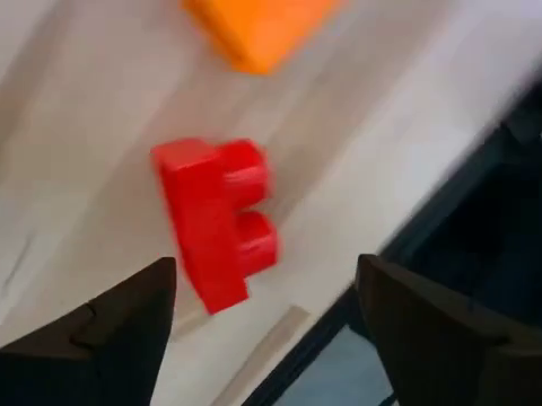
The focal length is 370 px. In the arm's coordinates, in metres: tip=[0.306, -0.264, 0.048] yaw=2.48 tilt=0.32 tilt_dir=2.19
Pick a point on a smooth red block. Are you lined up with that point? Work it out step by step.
Smooth red block: at (215, 176)
Where the gripper would land: (239, 229)
Error right in the image ≈ -0.009 m
Error up in the image ≈ 0.021 m
Image right, in the arm's axes = (cos(yaw), sin(yaw)) = (cos(2.48), sin(2.48)) = (-0.789, 0.614)
Image up, in the arm's axes = (-sin(yaw), cos(yaw)) = (-0.614, -0.789)
Move = error right × image right + error up × image up = -0.009 × (-0.789, 0.614) + 0.021 × (-0.614, -0.789) = (-0.006, -0.022) m
New position = tip + move = (0.306, -0.264) + (-0.006, -0.022) = (0.300, -0.286) m
Distance to move = √((-0.006)² + (-0.022)²) = 0.023 m
Lined up (within 0.02 m)? 0.023 ≥ 0.02, so no
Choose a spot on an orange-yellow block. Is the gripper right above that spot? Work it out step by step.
Orange-yellow block: at (258, 28)
Where the gripper would land: (239, 229)
Error right in the image ≈ 0.005 m
Error up in the image ≈ 0.066 m
Image right, in the arm's axes = (cos(yaw), sin(yaw)) = (cos(2.48), sin(2.48)) = (-0.789, 0.614)
Image up, in the arm's axes = (-sin(yaw), cos(yaw)) = (-0.614, -0.789)
Move = error right × image right + error up × image up = 0.005 × (-0.789, 0.614) + 0.066 × (-0.614, -0.789) = (-0.044, -0.049) m
New position = tip + move = (0.306, -0.264) + (-0.044, -0.049) = (0.262, -0.313) m
Distance to move = √((-0.044)² + (-0.049)²) = 0.066 m
Lined up (within 0.02 m)? 0.066 ≥ 0.02, so no
